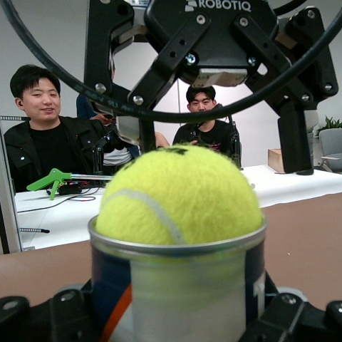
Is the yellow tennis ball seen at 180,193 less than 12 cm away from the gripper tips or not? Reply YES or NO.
YES
